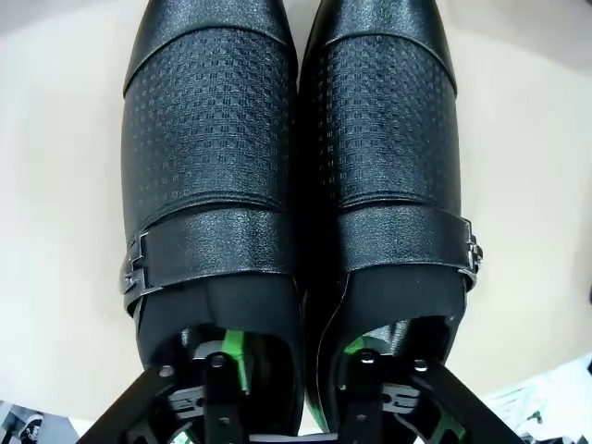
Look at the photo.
Distance of pixel <122, 48> from the lens?
A) 9.5 cm
B) 3.8 cm
C) 6.0 cm
D) 15.1 cm
=> D
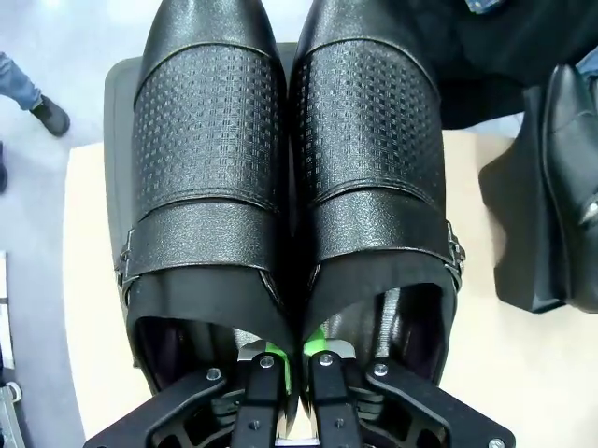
Distance of pixel <133, 405> from the lens?
A) 6.6 cm
B) 3.2 cm
C) 28.9 cm
D) 13.8 cm
=> C
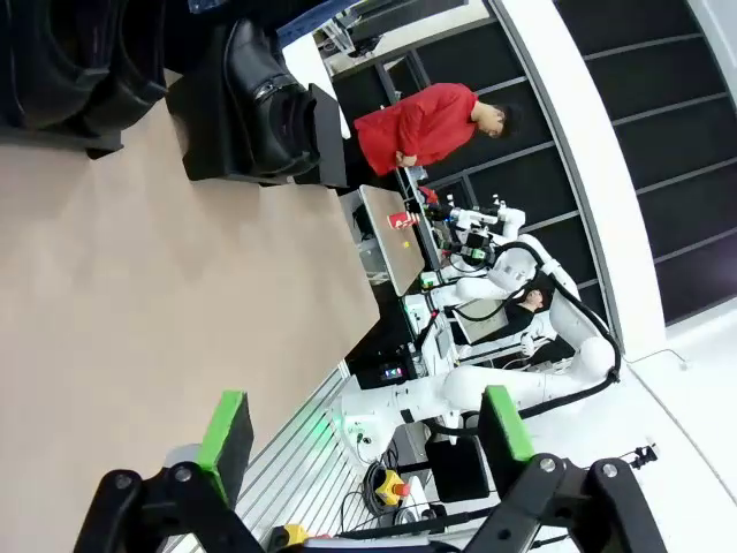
Distance of pixel <530, 156> from the lens?
A) 932.9 cm
B) 1882.1 cm
C) 462.4 cm
=> C
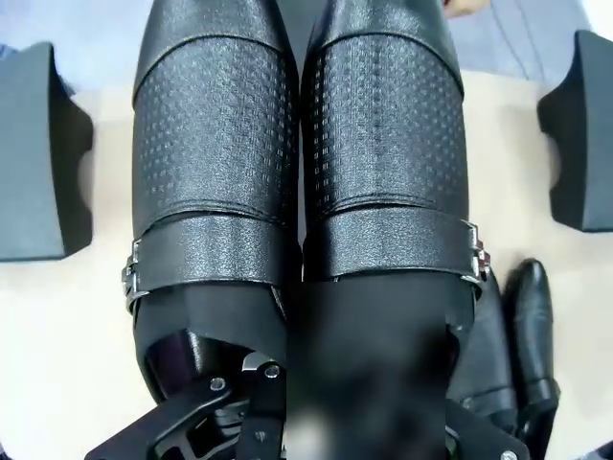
Distance of pixel <172, 328> from the lens?
A) 10.2 cm
B) 6.7 cm
=> A
